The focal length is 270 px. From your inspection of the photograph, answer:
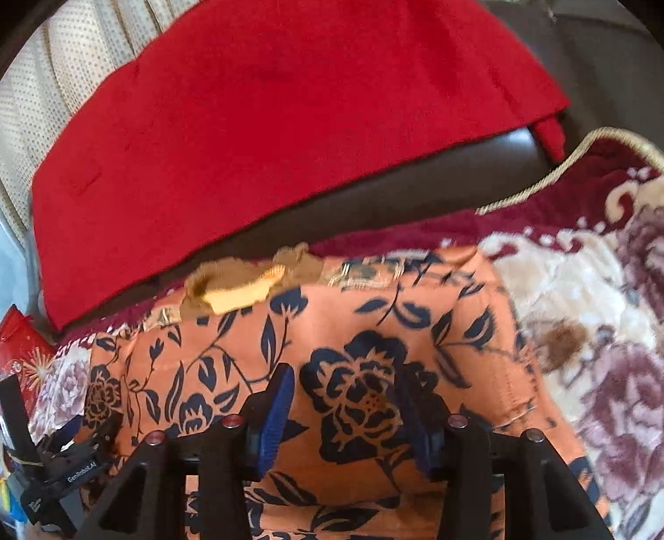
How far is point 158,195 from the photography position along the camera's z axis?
334 mm

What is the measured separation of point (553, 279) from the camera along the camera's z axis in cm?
17.9

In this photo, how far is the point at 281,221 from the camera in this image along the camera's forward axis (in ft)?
1.08

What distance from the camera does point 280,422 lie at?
9.0 centimetres

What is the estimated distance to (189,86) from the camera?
309 millimetres

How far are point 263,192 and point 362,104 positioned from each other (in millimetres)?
167

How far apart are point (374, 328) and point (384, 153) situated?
0.766 ft

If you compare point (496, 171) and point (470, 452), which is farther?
point (496, 171)

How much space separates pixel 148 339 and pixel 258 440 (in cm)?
20.5

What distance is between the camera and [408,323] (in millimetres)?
142

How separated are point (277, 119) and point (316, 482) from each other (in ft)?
1.20

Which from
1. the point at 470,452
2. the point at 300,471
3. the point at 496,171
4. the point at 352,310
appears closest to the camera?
the point at 470,452

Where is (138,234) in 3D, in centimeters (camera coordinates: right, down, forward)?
(-30.4, -6.4, 34.6)

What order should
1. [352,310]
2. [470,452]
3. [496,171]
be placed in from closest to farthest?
[470,452] < [352,310] < [496,171]

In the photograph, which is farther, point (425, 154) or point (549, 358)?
point (425, 154)

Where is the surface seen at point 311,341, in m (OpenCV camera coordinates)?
(-0.012, 0.040, 0.148)

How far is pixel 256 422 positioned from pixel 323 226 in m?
0.27

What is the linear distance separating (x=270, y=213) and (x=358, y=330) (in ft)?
0.75

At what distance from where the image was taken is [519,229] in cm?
24.7

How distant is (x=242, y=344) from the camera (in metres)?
0.17

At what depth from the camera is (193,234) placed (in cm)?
33.9

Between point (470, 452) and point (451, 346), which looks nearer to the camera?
point (470, 452)

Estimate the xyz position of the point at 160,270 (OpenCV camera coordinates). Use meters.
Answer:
(-0.264, -0.004, 0.358)
